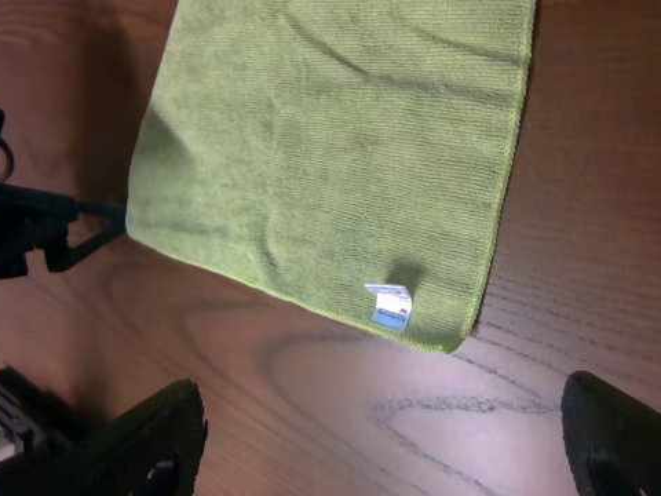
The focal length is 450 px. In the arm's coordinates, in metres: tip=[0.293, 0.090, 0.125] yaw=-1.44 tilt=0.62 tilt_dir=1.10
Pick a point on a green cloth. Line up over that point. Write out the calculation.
Green cloth: at (327, 146)
Where the gripper would land: (522, 298)
Offset right in the picture ~ -0.112 m
Offset up in the picture ~ 0.077 m
Picture right, in the arm's axes = (cos(yaw), sin(yaw)) = (cos(-1.44), sin(-1.44)) = (0.130, -0.991)
Picture up, in the arm's axes = (-sin(yaw), cos(yaw)) = (0.991, 0.130)
Move = offset right * picture right + offset up * picture up = -0.112 * (0.130, -0.991) + 0.077 * (0.991, 0.130) = (0.062, 0.121) m
Target = tip + move = (0.293, 0.090) + (0.062, 0.121) = (0.355, 0.211) m
Length of the move = sqrt(0.062**2 + 0.121**2) = 0.136 m
Lined up to begin with (within 0.02 m)? 0.136 >= 0.02, so no
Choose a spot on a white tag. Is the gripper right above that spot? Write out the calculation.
White tag: at (391, 317)
Where the gripper would land: (522, 298)
Offset right in the picture ~ -0.071 m
Offset up in the picture ~ -0.019 m
Picture right, in the arm's axes = (cos(yaw), sin(yaw)) = (cos(-1.44), sin(-1.44)) = (0.130, -0.991)
Picture up, in the arm's axes = (-sin(yaw), cos(yaw)) = (0.991, 0.130)
Move = offset right * picture right + offset up * picture up = -0.071 * (0.130, -0.991) + (-0.019) * (0.991, 0.130) = (-0.028, 0.068) m
Target = tip + move = (0.293, 0.090) + (-0.028, 0.068) = (0.265, 0.158) m
Length of the move = sqrt((-0.028)**2 + 0.068**2) = 0.074 m
Lined up (within 0.02 m)? 0.074 >= 0.02, so no
